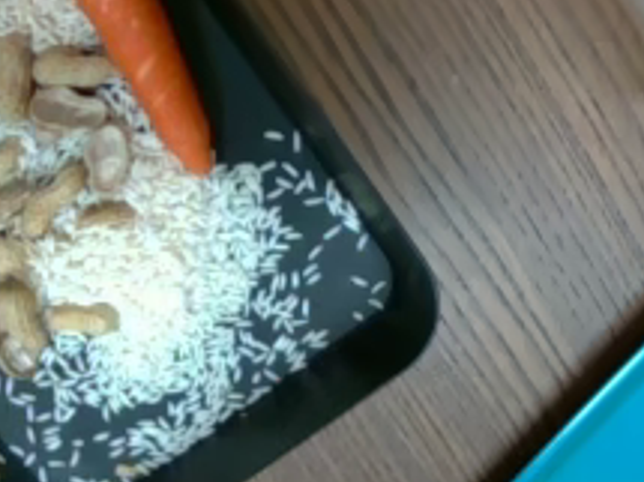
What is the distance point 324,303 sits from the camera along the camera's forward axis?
0.34 metres

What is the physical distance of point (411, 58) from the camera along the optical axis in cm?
33.2

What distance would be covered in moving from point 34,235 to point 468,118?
0.15 metres

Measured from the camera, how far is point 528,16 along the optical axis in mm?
332

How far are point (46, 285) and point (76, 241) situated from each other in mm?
19

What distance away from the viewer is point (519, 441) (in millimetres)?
358

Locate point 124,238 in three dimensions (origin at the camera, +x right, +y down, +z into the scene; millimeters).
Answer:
(-66, 0, 332)

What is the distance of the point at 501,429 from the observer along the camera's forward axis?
35.6 centimetres

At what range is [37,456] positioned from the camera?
13.73 inches

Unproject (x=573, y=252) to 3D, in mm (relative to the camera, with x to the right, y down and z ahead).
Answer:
(90, 4, 346)

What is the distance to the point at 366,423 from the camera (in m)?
0.35

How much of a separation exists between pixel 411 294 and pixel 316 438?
0.213 feet

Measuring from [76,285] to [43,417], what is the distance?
0.05m

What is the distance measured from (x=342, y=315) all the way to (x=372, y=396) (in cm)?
3.3

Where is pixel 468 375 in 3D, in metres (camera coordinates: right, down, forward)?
(0.054, 0.050, 0.352)

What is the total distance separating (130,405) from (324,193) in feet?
0.34

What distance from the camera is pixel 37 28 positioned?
321mm

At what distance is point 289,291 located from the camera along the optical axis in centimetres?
34.2
